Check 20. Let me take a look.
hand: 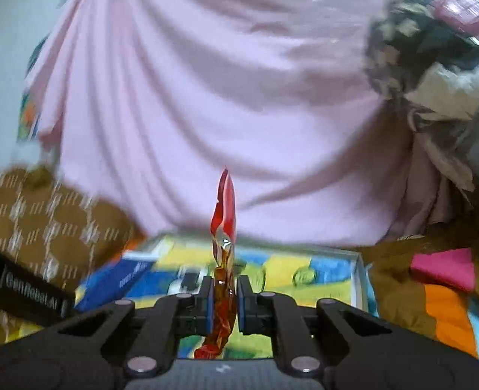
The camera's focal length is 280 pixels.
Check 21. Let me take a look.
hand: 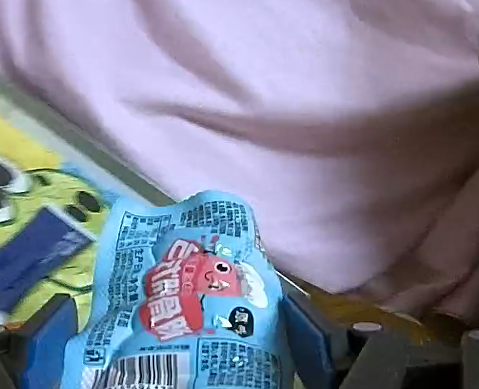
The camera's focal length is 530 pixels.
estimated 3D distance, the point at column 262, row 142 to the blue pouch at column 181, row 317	14.8 in
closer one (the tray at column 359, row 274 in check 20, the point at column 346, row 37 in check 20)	the tray at column 359, row 274 in check 20
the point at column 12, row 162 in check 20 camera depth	28.5 in
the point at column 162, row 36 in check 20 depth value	20.9 in
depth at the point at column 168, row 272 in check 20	16.4 in
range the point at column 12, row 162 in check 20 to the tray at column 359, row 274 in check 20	41.0 in
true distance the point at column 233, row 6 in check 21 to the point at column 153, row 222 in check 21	14.5 in
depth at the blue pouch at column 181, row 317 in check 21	4.9 in
